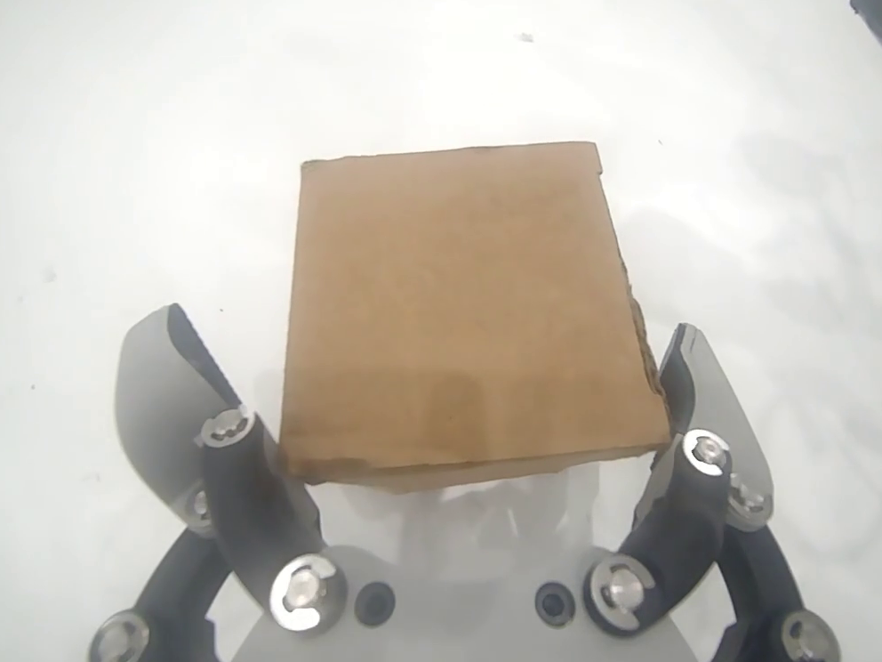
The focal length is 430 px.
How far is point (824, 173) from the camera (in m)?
0.233
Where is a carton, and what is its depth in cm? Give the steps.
Pixel: (462, 302)
Opposite edges: (288, 330), (636, 303)
Size in the image = sqrt((636 - 288)^2 + (330 - 303)^2) = 349 px
Physical size ≈ 8.0 cm
Depth = focal length * physical size / size in the image = 430 * 8.0 / 349 = 9.9 cm
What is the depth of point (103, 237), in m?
0.190
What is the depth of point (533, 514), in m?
0.156
